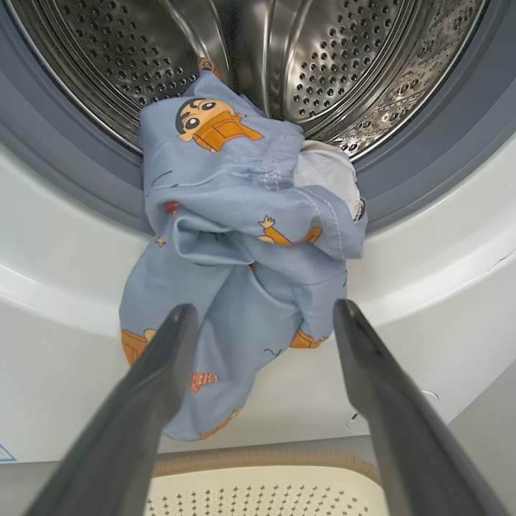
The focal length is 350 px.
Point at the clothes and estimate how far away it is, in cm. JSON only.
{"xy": [240, 236], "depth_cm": 17.1}
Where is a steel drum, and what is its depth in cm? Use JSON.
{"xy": [261, 43], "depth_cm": 45.6}
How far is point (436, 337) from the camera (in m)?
0.303
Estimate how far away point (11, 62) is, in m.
0.170
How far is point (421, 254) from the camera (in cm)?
26.3
